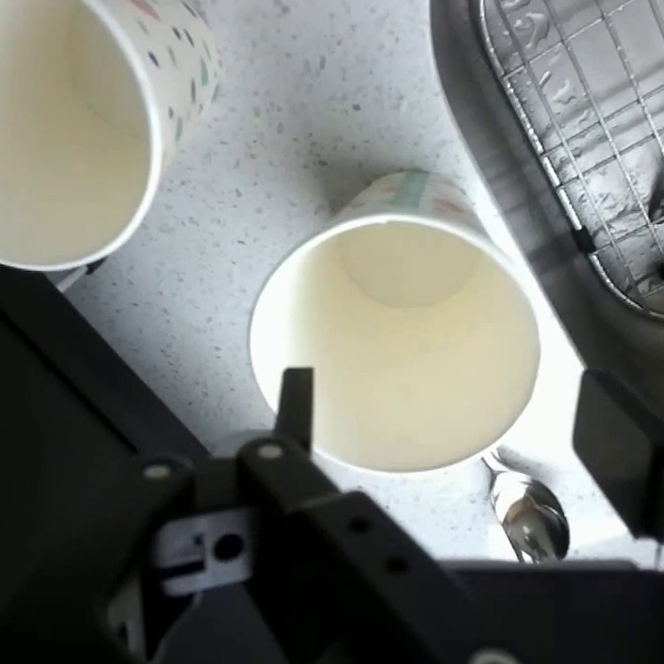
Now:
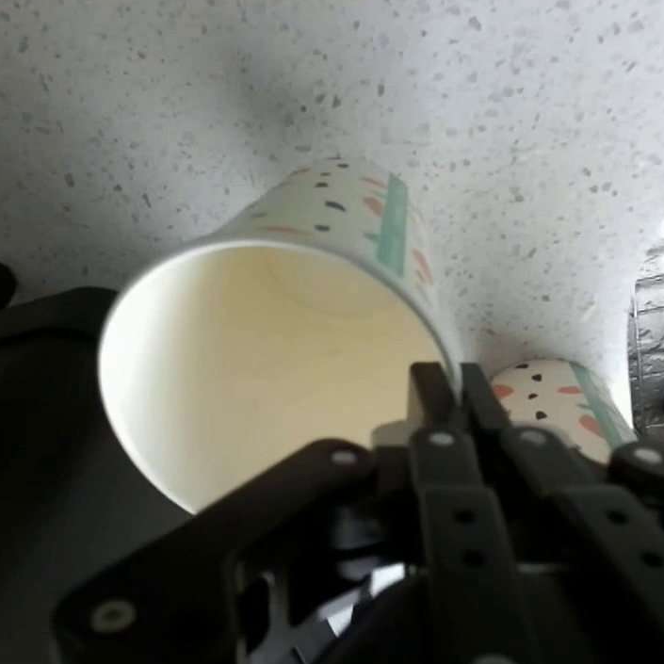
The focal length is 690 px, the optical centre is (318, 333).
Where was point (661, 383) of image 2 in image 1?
[645, 247]
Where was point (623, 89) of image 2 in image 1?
out of view
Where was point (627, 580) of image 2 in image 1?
on the gripper
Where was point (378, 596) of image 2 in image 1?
on the gripper
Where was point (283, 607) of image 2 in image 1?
on the gripper
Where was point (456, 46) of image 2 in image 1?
out of view
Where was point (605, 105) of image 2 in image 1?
out of view
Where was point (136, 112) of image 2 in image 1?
out of view
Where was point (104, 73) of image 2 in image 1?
out of view
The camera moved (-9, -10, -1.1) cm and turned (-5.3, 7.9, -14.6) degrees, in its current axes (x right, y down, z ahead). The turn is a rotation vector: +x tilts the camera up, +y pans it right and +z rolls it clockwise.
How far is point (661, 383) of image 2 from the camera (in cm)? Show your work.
Match in image 1: (645, 247)
Lens distortion: small
Corrected for the turn = (645, 247) rotated by (5.3, -7.9, 14.6) degrees = (557, 259)
Shift in y = 259 - 383 = -124 px
Pixels from centre = 259 - 333 = -74 px
Depth = (focal length * move down - pixels from centre * move ahead) / shift = (690 * (-10) - (-74) * (-1.1)) / (-124) = (-6900 - 81.4) / (-124) = -6981.4 / (-124) = 56.3 cm
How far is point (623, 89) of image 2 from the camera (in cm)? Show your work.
Match in image 1: out of view, so can't triangulate
Depth by eye: about 23.6 cm
